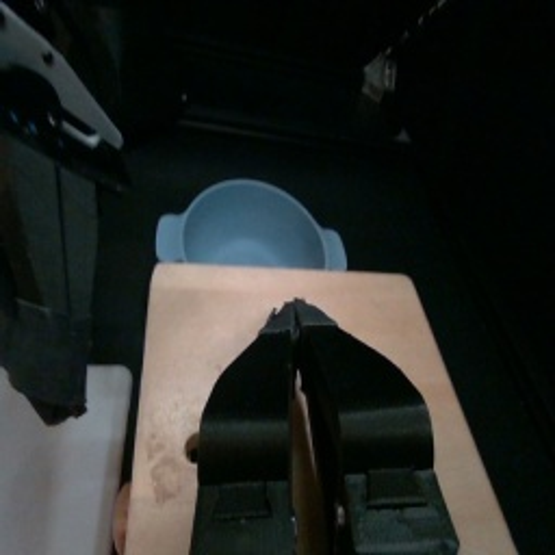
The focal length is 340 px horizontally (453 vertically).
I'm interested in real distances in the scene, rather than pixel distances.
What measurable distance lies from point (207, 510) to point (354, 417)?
0.034 meters

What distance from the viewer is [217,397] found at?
7.9 centimetres

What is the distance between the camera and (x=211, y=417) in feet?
0.242

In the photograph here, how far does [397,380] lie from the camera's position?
8.2cm

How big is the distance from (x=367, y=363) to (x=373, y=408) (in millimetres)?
16

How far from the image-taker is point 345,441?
7.3 centimetres

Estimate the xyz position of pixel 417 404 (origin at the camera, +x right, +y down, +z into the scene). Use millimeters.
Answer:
(31, 21, 74)

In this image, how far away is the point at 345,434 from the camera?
0.073m

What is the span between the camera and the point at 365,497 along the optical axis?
0.069m

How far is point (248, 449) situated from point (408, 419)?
0.113ft

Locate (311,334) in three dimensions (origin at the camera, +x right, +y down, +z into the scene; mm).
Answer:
(11, 14, 109)

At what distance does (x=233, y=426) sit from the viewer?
73 mm

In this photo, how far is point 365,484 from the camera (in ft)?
0.233

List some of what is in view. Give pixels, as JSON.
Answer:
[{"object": "bowl", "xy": [246, 228]}]
